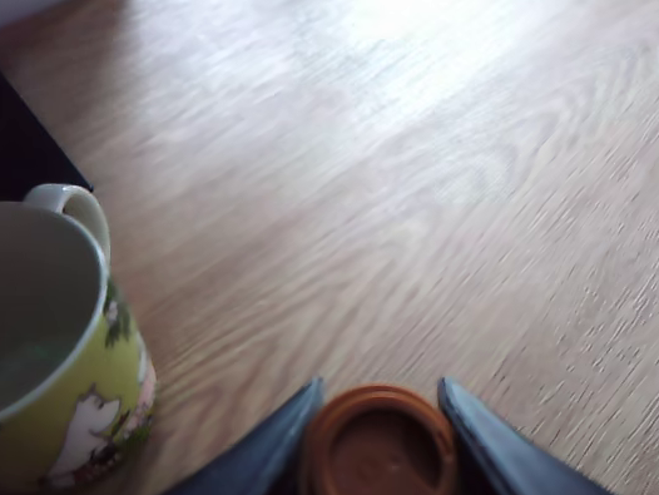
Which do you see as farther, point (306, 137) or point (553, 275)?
point (306, 137)

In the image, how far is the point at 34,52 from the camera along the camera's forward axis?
38.6 cm

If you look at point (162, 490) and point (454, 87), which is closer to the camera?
point (162, 490)

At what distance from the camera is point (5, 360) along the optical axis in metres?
0.231

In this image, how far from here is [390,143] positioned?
0.324 m

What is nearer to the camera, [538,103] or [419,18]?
[538,103]

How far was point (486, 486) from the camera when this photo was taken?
8.9 cm

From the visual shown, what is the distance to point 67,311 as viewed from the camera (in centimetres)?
22.9

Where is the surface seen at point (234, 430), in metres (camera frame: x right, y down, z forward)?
(-0.037, 0.072, 0.223)

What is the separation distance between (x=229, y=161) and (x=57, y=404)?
0.184 meters

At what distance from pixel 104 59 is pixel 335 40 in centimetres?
15.0

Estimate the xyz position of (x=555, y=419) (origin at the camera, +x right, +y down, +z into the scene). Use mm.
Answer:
(90, 68, 222)

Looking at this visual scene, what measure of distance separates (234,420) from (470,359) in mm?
100

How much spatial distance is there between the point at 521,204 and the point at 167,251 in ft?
0.590

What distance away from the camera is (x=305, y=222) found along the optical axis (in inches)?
11.35

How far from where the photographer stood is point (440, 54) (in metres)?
0.376

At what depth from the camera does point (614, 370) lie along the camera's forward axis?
23.3 cm

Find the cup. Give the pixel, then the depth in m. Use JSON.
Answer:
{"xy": [28, 341], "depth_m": 0.234}
